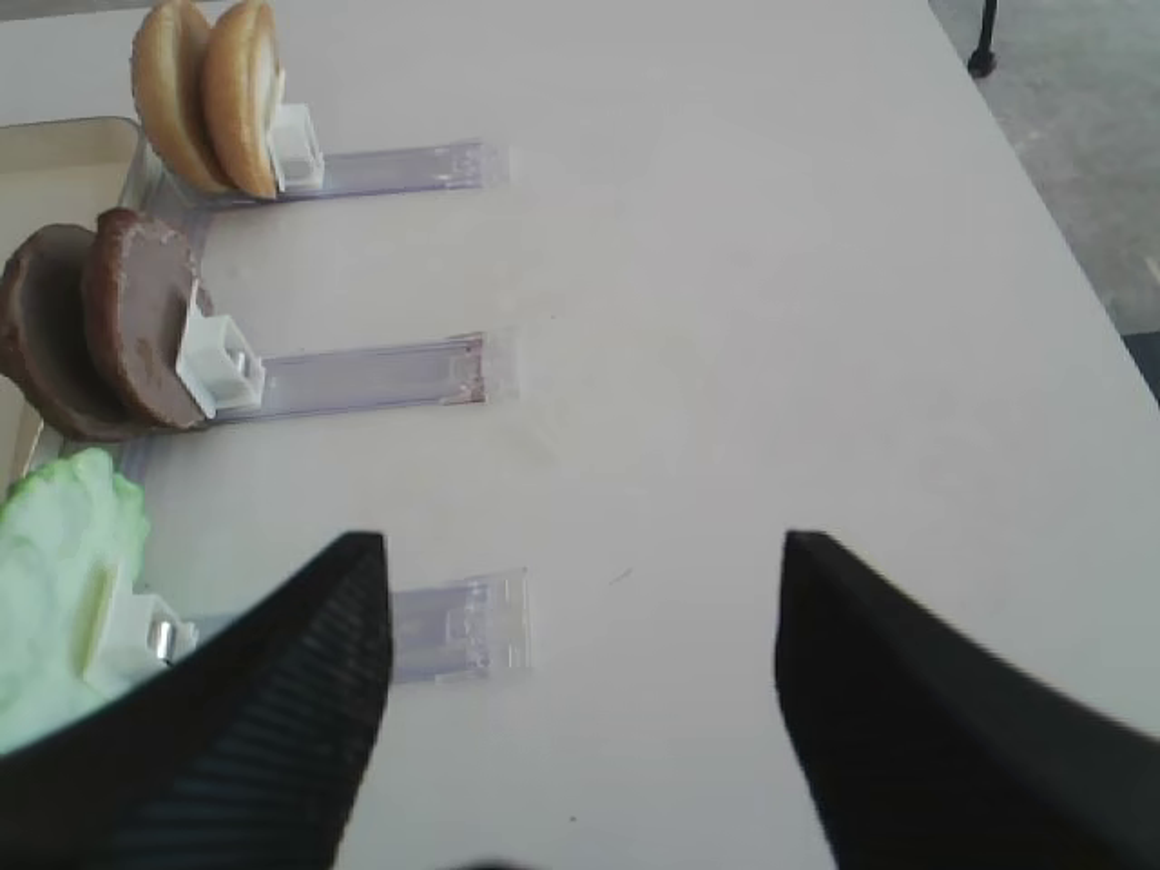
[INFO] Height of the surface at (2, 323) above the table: 91 millimetres
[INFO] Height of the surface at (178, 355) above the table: 48 millimetres
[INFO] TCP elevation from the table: 204 millimetres
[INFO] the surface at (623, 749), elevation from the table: 0 millimetres
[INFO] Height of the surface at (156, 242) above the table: 78 millimetres
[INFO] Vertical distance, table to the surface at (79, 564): 65 millimetres
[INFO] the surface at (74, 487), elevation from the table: 82 millimetres
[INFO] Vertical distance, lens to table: 317 millimetres
